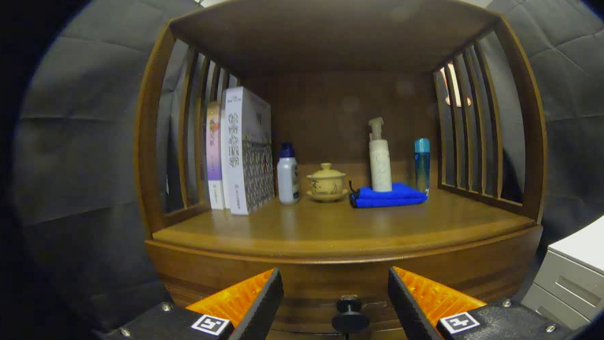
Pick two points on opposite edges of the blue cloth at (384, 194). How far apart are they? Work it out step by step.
Physical size ≈ 13.7 cm
Opposite edges: (350, 197), (422, 192)
Size in pixels = sqrt((422 - 350)^2 + (197 - 192)^2) = 72 px
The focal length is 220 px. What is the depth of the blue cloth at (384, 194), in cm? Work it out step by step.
Depth = focal length * physical size / size in pixels = 220 * 13.7 / 72 = 41.9 cm
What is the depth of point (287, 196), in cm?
43.1
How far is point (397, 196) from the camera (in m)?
0.393
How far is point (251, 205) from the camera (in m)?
0.374
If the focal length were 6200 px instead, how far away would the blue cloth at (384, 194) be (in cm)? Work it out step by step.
Depth = focal length * physical size / size in pixels = 6200 * 13.7 / 72 = 1179.7 cm
